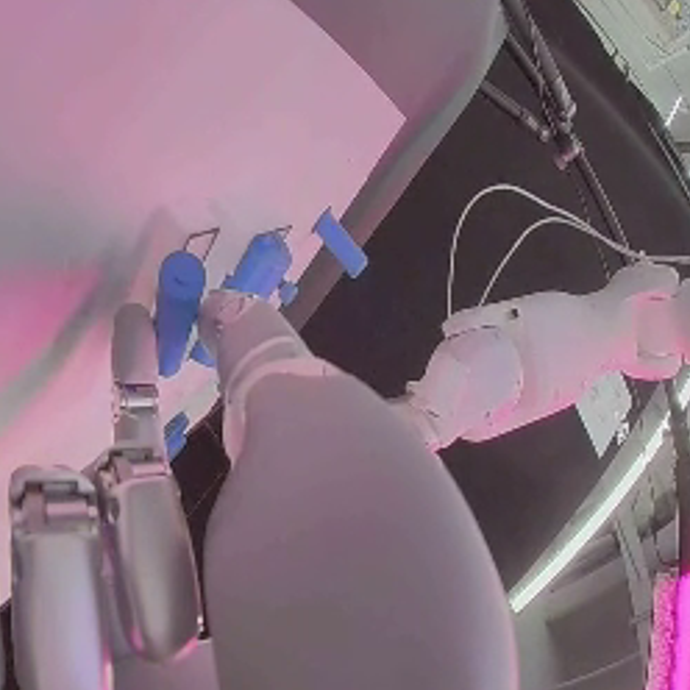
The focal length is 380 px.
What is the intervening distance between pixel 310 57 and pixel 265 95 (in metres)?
0.023

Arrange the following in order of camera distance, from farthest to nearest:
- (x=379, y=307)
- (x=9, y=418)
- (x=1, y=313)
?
(x=379, y=307) → (x=9, y=418) → (x=1, y=313)

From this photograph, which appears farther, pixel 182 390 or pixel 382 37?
pixel 182 390

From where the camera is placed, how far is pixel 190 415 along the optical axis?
0.379m

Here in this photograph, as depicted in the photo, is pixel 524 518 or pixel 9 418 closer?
pixel 9 418

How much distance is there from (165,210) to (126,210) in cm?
1.8

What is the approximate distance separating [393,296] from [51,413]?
2.616 ft

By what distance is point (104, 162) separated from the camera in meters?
0.072

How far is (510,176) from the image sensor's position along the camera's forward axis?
0.733 m

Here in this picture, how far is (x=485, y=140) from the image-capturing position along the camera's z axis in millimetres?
719

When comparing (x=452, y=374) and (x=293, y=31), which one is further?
(x=452, y=374)

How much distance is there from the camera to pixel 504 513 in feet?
3.633

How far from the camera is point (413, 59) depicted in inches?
9.00

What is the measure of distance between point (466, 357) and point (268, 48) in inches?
12.74

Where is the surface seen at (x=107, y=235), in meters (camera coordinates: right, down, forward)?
(-0.063, -0.027, 0.088)

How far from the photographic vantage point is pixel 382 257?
84.7 centimetres

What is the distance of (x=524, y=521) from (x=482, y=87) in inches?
37.63

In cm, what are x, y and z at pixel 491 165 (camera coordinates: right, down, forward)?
(30.4, -28.4, 73.4)

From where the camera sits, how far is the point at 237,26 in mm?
84

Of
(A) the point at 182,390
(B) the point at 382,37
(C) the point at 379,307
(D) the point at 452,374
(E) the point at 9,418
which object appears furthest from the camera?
(C) the point at 379,307

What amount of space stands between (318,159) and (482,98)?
649 mm

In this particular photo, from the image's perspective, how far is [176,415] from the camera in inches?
12.54

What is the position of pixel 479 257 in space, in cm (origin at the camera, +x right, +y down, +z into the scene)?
(29.4, -15.2, 81.2)
